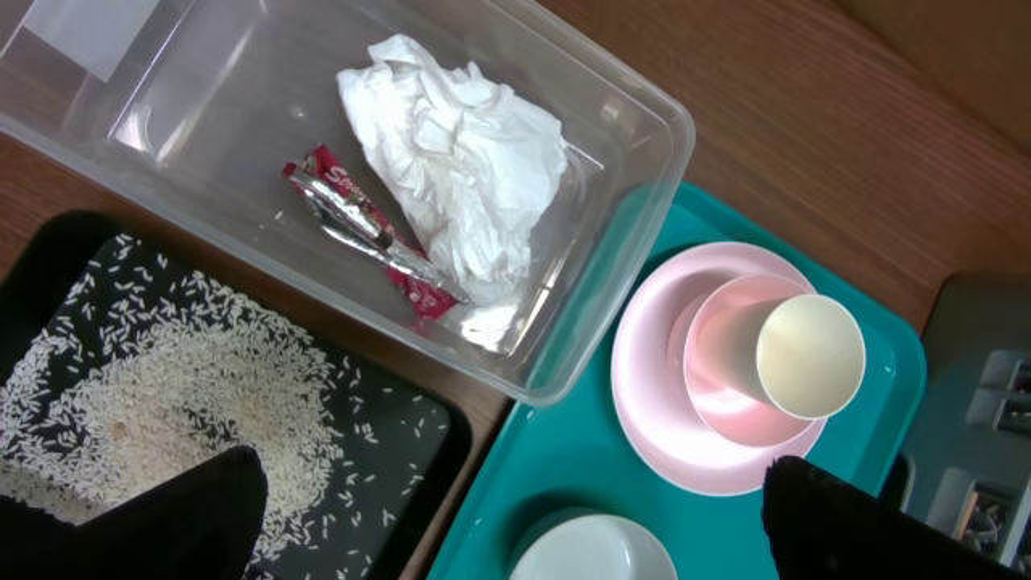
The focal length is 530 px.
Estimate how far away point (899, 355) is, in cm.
43.3
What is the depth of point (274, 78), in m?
0.337
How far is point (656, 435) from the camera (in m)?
0.384
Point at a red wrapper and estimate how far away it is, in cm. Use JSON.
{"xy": [430, 300], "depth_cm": 34.3}
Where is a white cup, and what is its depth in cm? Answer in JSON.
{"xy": [782, 352], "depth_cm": 32.6}
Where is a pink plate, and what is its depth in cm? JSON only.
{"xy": [711, 466], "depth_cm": 39.5}
